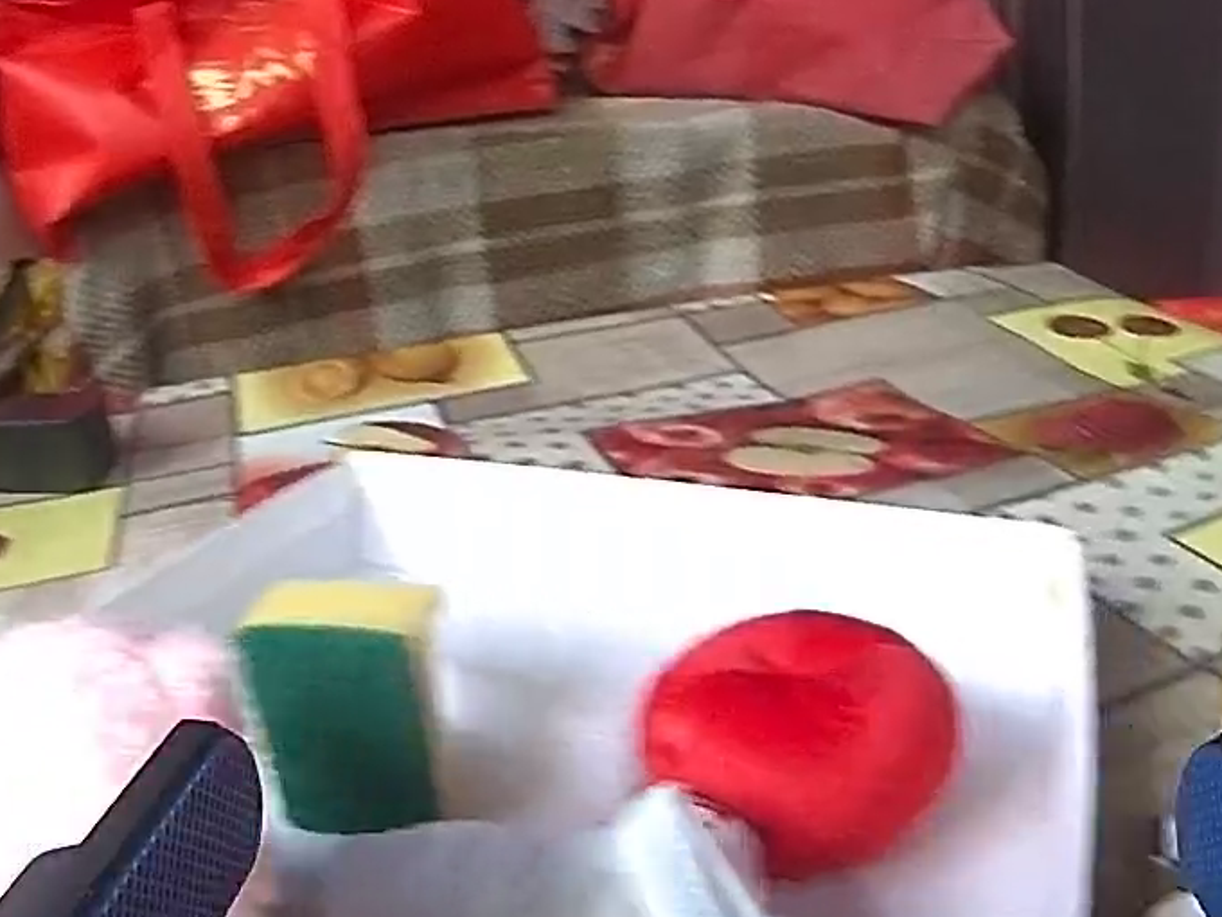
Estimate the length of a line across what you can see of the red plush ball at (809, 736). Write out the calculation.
Physical size ≈ 6.4 cm
Edge pixels: (692, 646), (922, 824)
Size in the image = √((922 - 692)² + (824 - 646)²) = 291 px
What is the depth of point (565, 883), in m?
0.190
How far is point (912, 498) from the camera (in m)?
0.433
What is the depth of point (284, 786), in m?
0.238
